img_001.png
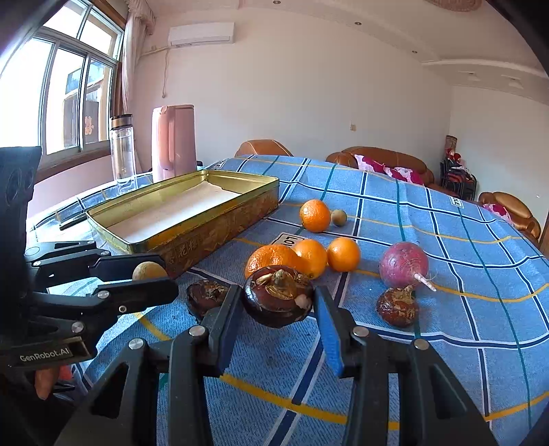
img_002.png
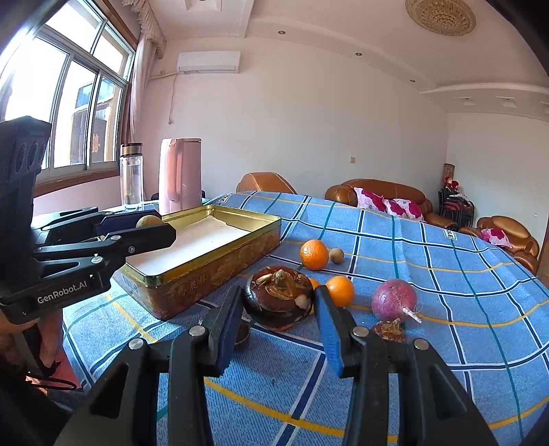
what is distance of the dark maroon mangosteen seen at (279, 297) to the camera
about 4.1 inches
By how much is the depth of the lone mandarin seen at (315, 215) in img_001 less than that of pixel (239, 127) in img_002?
81.3 inches
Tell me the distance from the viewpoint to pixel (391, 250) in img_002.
about 14.9 inches
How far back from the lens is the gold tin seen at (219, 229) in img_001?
about 9.5 inches
